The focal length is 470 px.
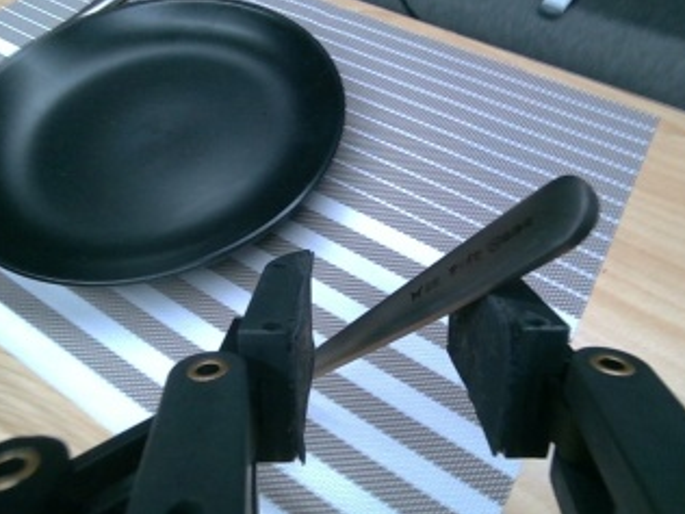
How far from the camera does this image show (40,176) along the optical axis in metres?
0.256

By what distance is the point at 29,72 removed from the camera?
280 millimetres

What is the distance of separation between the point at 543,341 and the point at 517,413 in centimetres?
1.3

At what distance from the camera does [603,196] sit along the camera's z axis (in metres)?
0.250

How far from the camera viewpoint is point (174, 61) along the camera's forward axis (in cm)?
29.9

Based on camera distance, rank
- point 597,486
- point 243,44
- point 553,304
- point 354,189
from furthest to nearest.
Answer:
point 243,44 > point 354,189 > point 553,304 > point 597,486

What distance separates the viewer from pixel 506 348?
7.3 centimetres

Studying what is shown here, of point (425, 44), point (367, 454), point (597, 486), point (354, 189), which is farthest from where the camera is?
point (425, 44)

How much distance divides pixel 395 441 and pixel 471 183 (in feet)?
0.463

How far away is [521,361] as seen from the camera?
71 millimetres

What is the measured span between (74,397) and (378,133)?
206mm

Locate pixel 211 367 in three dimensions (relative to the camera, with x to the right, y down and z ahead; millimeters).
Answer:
(-19, 16, 70)

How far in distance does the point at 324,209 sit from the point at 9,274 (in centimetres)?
16.3

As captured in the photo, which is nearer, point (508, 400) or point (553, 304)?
point (508, 400)

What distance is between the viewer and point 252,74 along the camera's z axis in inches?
11.42

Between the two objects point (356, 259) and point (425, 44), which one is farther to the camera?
point (425, 44)

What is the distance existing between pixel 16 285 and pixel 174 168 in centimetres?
9.8

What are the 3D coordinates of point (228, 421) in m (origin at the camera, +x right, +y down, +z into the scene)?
(-0.014, 0.020, 0.058)

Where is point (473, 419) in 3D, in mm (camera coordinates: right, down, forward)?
(55, 68, 195)

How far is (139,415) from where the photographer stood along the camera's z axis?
0.200 metres

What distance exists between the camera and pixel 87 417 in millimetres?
200

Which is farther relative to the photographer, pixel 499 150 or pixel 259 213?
pixel 499 150

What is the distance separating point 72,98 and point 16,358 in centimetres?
16.0
